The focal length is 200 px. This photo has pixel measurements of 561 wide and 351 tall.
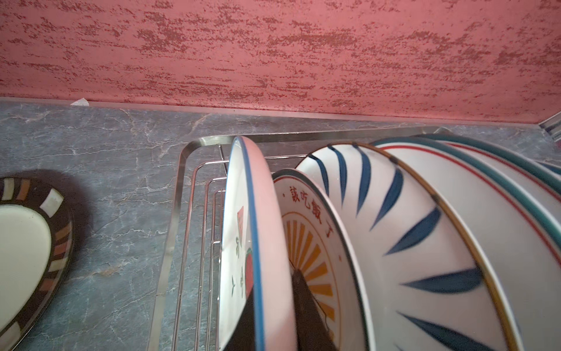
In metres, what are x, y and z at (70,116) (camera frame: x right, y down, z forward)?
(-0.366, -0.090, 0.348)

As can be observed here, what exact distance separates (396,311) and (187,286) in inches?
8.92

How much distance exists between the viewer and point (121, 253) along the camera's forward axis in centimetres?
25.2

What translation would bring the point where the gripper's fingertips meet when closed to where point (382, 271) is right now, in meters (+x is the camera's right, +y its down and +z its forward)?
(0.064, 0.006, 0.023)

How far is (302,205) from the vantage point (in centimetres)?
15.2

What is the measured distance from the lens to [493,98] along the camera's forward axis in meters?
0.37

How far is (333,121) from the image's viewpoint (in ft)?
1.22

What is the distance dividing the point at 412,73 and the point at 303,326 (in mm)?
397

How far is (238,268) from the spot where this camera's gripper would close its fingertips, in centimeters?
9.6

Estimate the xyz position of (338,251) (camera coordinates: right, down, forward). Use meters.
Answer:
(0.034, 0.042, 0.109)

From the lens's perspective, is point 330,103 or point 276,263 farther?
point 330,103

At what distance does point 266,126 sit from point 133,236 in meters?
0.25

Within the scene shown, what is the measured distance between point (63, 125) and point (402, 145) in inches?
19.70

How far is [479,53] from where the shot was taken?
0.30 meters

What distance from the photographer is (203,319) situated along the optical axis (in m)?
0.23

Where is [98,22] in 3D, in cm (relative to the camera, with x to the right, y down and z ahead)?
(-24.6, -19.2, 27.2)

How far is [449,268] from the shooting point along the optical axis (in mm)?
88

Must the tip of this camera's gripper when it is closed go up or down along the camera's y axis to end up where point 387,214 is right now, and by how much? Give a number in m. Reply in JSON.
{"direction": "up", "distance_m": 0.026}

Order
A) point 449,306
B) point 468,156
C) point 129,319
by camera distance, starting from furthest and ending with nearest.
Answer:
point 129,319, point 468,156, point 449,306

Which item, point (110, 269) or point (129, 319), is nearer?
point (129, 319)

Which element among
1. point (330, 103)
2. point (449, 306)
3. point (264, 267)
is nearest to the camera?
point (264, 267)

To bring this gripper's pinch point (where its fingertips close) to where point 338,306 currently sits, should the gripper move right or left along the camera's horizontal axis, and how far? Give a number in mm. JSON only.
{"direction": "right", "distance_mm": 36}

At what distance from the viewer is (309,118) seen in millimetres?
384

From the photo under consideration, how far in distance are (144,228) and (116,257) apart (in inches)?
1.64

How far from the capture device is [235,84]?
1.158ft

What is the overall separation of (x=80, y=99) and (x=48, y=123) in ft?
0.21

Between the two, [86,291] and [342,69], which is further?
[342,69]
